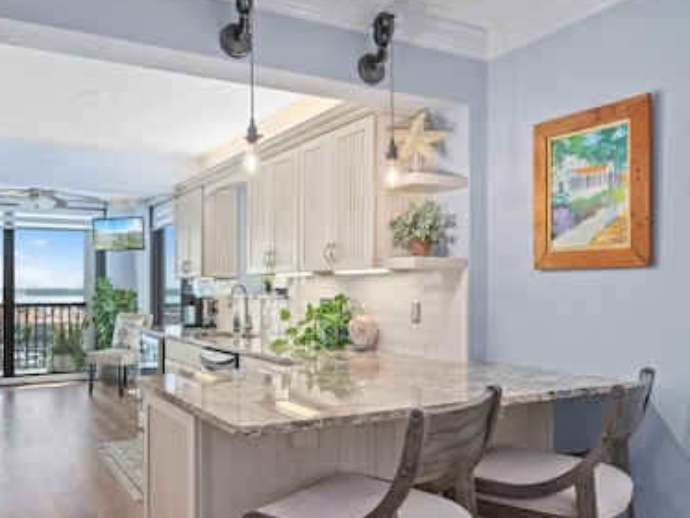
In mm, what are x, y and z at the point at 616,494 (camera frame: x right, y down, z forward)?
(884, 772, 2115)

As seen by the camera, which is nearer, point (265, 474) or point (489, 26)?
point (265, 474)

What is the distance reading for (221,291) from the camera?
599cm

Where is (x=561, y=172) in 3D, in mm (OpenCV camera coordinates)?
(918, -360, 2862)

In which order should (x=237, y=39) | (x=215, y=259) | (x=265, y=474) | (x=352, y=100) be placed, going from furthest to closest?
(x=215, y=259) > (x=352, y=100) > (x=237, y=39) > (x=265, y=474)

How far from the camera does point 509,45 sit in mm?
3146

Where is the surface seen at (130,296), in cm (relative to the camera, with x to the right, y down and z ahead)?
(-295, 52, 869)

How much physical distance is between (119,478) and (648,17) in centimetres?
384

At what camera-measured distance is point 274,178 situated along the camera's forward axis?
4.48 meters

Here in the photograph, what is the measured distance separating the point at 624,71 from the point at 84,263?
26.2ft

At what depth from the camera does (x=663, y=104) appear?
2.52m

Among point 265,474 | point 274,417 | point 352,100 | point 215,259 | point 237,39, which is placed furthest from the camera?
point 215,259

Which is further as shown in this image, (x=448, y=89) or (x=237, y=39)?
(x=448, y=89)

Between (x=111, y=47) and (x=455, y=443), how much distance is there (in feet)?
5.90

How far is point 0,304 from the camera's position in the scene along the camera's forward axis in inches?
331

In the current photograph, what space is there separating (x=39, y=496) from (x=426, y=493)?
285 centimetres

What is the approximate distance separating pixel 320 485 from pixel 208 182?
4208 millimetres

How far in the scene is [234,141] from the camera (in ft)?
17.8

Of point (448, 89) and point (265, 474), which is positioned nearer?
point (265, 474)

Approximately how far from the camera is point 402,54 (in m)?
2.98

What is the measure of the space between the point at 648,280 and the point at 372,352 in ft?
5.46

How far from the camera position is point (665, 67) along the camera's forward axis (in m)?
2.53

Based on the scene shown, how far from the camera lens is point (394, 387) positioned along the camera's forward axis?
7.66 feet
